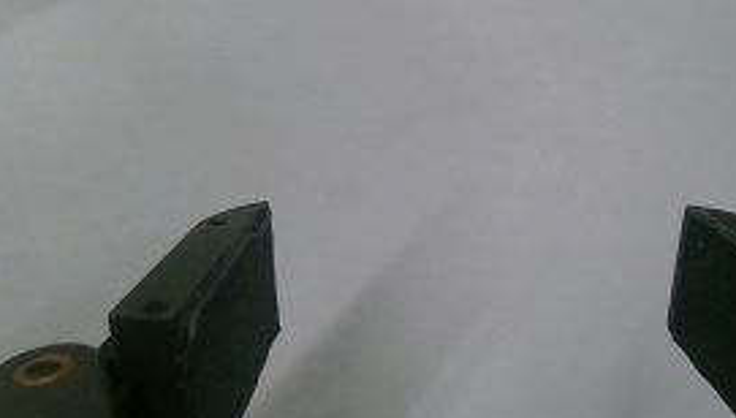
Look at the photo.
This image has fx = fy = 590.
Q1. Pixel (172, 161) nearer to the lens than pixel (702, 52)?
A: Yes B: No
A1. A

Q2. Is pixel (156, 104) more remote from the camera than pixel (82, 332)?
A: Yes B: No
A2. A

Q3. What's the depth to pixel (704, 180)?
A: 88 millimetres B: 188 millimetres C: 404 millimetres D: 868 millimetres
A3. B

Q4. What's the as-the-crow-flies distance from pixel (172, 161) to pixel (702, 52)?
A: 195 millimetres B: 128 millimetres C: 297 millimetres
A4. A

Q5. depth from camera for pixel (503, 175)
A: 177 millimetres B: 506 millimetres C: 854 millimetres D: 300 millimetres
A5. A

Q6. Looking at this photo, what's the depth of pixel (438, 316)?
A: 59 millimetres B: 95 millimetres C: 152 millimetres
A6. C

Q7. I need the actual distance from pixel (704, 180) to pixel (438, 316), not the on-screen one.
A: 211 millimetres B: 414 millimetres C: 107 millimetres D: 814 millimetres
A7. C

